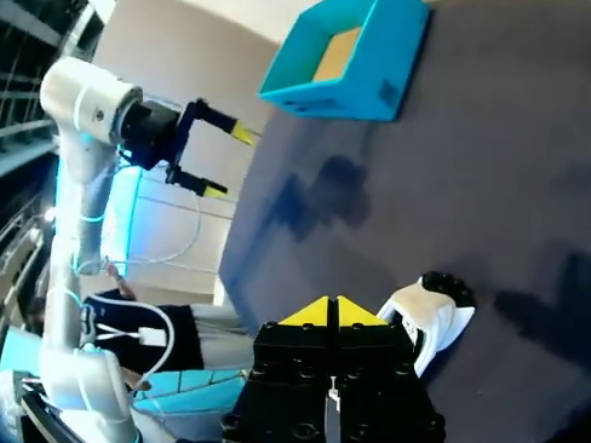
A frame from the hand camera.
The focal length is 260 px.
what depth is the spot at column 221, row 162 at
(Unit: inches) Roughly 77.0 inches from the viewpoint.
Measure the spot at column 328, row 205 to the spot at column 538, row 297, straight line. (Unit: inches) The distance is about 16.3 inches.
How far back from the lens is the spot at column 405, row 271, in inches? Depth: 13.8 inches.
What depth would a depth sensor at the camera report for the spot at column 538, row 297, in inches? The camera is 7.2 inches from the spot at column 538, row 297.
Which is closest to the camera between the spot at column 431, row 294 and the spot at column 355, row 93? The spot at column 431, row 294 is nearer.
